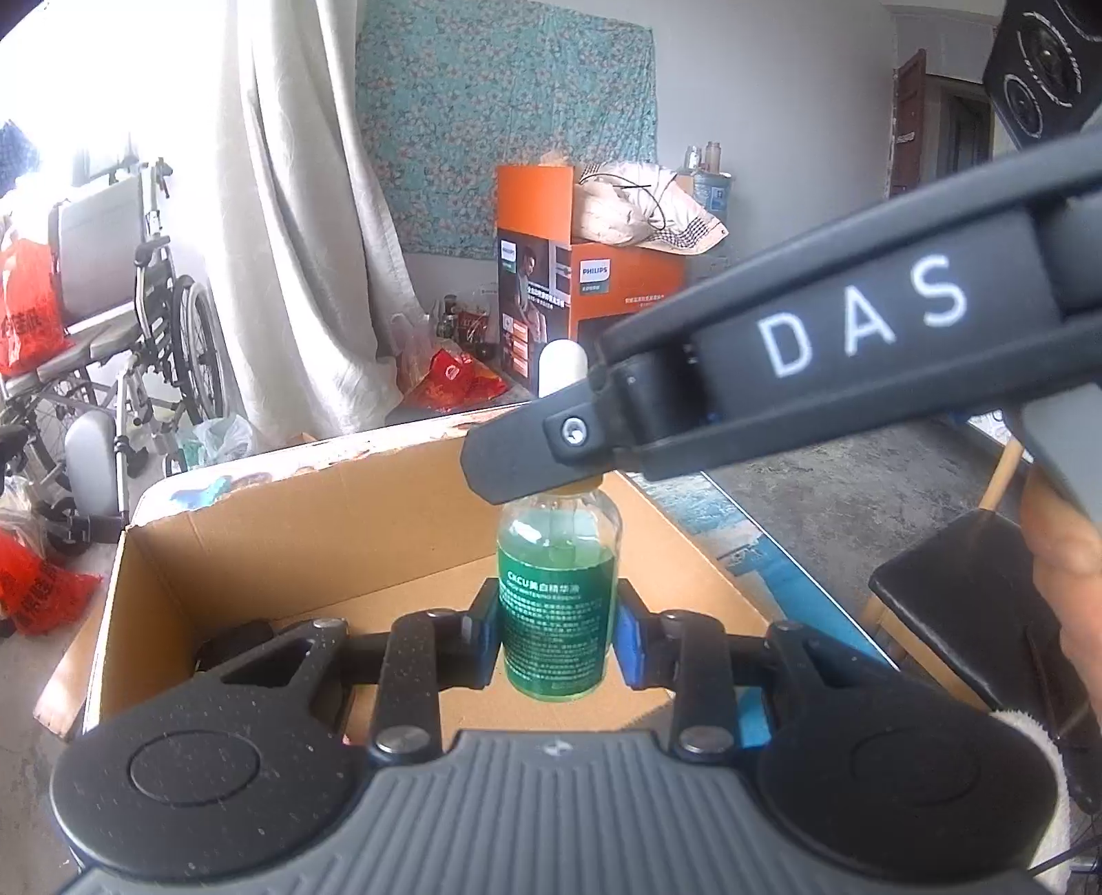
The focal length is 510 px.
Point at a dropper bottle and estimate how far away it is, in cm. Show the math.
Location: (558, 606)
Edges: (499, 588), (614, 588)
Size in the image = 614 - 499 = 115 px
Real size: about 2.8 cm
Depth = focal length * real size / size in the image = 510 * 2.8 / 115 = 12.4 cm
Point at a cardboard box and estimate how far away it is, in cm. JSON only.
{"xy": [310, 524], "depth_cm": 30.9}
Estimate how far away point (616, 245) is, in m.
1.30
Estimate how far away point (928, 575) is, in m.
0.45
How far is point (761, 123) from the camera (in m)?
2.05
